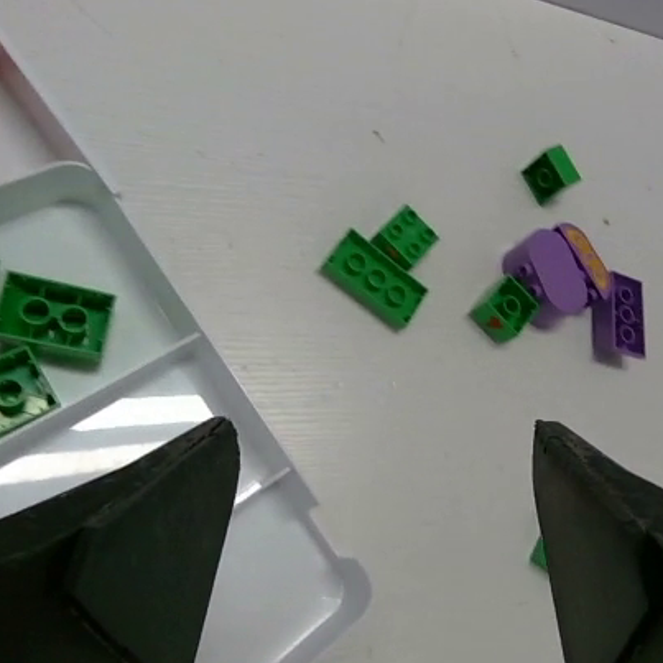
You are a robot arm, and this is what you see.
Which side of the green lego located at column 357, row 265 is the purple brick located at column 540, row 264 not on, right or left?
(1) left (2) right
1
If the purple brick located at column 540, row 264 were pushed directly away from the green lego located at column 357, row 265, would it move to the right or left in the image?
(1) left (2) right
2
